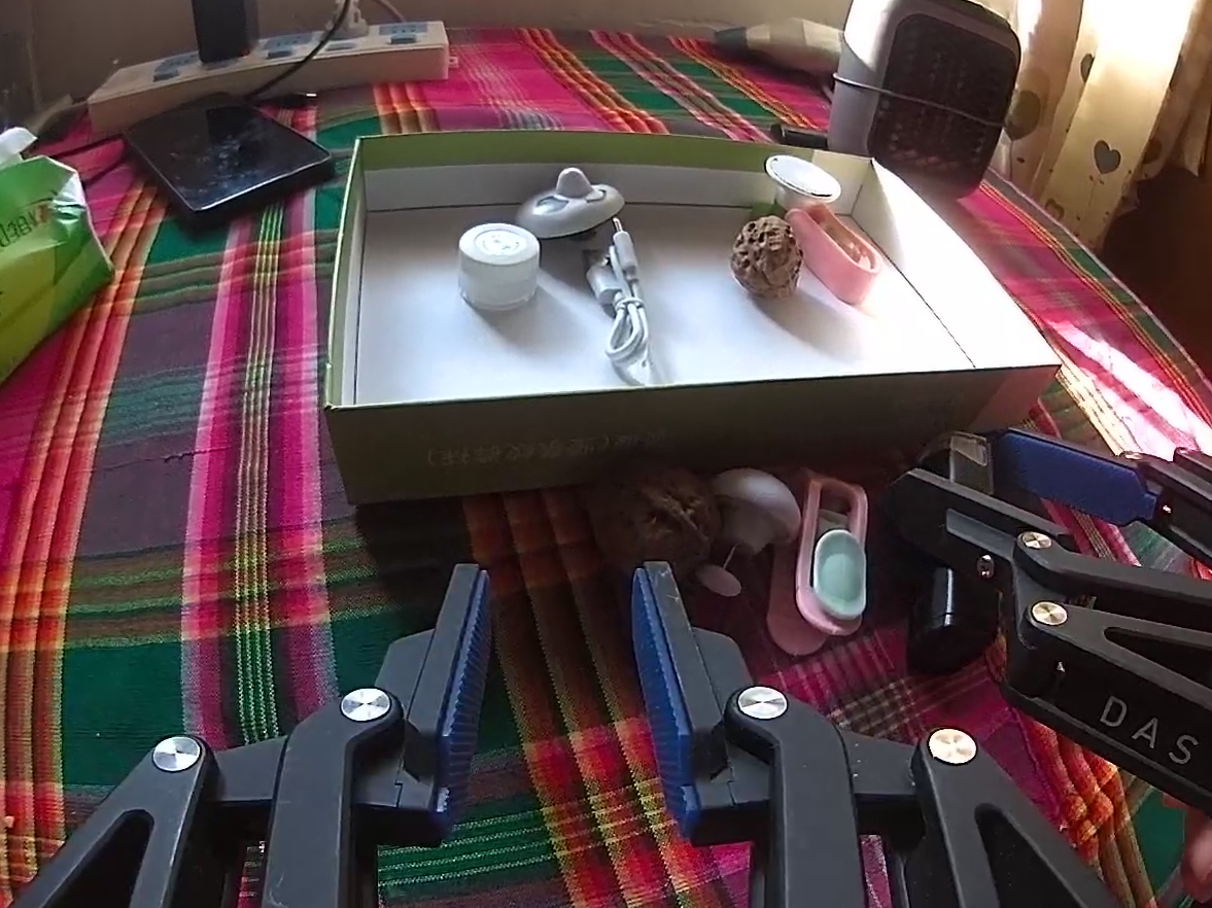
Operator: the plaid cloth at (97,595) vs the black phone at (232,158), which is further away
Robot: Looks like the black phone.
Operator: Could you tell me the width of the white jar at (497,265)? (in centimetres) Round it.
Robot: Close to 3 cm.
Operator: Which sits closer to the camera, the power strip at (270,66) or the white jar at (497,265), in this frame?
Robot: That would be the white jar.
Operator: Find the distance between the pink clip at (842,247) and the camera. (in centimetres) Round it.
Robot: I'd estimate 24 cm.
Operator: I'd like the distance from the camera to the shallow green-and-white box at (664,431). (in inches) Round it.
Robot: 6 in from the camera.
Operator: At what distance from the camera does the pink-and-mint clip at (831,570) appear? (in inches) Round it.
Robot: Roughly 5 in.
